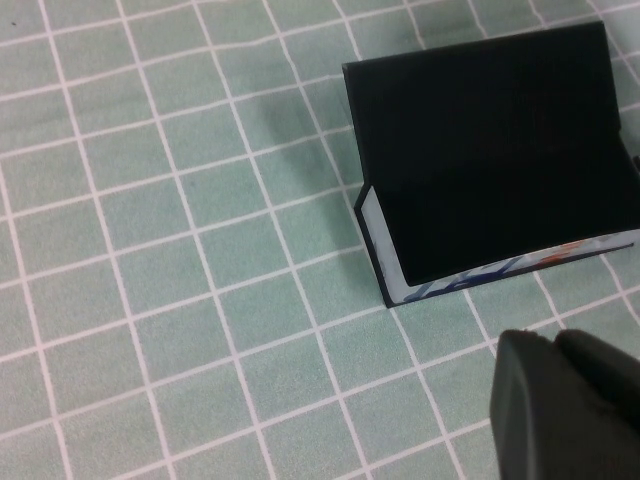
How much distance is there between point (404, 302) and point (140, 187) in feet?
0.57

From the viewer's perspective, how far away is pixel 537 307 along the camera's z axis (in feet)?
1.21

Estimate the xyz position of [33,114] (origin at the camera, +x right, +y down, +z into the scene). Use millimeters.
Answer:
(-176, -84, 380)

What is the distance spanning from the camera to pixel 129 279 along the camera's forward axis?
35.0 centimetres

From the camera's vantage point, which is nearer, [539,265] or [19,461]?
[19,461]

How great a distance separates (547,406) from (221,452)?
26.7cm

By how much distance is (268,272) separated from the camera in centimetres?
36.0

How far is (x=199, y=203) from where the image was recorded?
371 millimetres

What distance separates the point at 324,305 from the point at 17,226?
184 mm

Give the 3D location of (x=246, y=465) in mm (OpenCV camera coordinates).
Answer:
(-37, 115, 321)

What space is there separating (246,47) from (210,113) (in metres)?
0.06

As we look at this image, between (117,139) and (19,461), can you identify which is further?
(117,139)

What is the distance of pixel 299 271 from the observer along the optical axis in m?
0.36

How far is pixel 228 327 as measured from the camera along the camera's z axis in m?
0.35

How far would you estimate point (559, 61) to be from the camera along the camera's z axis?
1.197ft

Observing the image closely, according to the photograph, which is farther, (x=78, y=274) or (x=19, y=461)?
(x=78, y=274)

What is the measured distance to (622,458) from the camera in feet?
0.23

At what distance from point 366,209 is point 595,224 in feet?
0.43

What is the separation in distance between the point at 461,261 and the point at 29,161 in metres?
0.26

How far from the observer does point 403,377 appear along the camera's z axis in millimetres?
345

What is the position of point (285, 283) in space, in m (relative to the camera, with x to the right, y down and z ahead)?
(-0.018, 0.020, 0.358)
